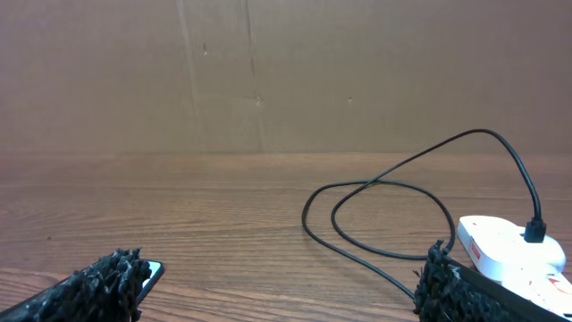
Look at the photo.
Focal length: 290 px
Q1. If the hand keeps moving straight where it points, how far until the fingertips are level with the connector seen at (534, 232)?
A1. 0.143 m

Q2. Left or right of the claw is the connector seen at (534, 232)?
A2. Right

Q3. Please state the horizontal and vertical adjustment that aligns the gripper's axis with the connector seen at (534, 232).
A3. 0.231 m right, 0.099 m down

